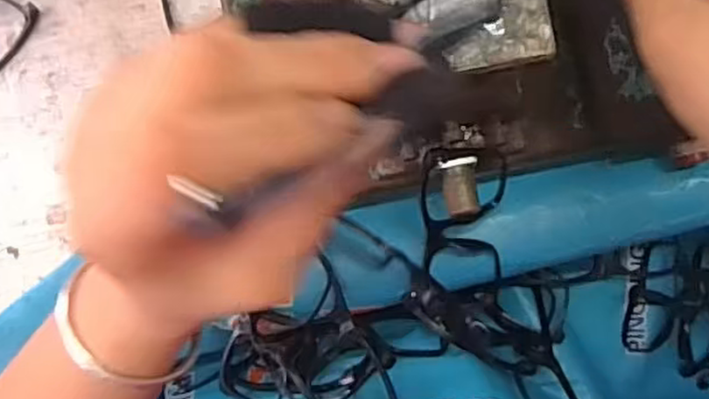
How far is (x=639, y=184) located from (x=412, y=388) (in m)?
0.20

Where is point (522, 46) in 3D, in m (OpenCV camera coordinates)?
(0.066, -0.060, 0.273)

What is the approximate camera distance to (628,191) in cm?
43.8

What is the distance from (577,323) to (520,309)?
50 millimetres

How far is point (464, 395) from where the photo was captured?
1.501 feet

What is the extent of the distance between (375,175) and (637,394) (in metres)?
0.33

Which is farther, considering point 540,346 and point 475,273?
point 540,346

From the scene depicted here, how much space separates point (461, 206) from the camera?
0.38 meters

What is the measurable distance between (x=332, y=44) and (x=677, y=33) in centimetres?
15.1

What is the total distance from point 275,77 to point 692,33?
0.17 meters

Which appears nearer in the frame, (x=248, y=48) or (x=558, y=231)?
(x=248, y=48)

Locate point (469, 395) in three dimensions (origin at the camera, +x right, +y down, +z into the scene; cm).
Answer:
(7.6, 13.0, 45.8)

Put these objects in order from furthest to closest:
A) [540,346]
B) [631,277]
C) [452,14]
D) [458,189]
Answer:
[631,277], [540,346], [458,189], [452,14]

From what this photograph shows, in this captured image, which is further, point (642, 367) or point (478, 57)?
point (642, 367)

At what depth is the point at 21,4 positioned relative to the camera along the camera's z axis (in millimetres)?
520

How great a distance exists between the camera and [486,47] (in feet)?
0.90

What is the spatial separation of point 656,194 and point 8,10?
1.585 feet

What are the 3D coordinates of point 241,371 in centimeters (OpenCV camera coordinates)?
(-8.7, 13.1, 52.9)

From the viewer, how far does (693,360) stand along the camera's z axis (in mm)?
616

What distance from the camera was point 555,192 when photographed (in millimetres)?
442

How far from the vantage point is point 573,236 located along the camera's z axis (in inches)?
17.57

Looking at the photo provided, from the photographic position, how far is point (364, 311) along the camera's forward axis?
1.535 ft

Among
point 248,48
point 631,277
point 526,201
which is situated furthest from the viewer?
point 631,277
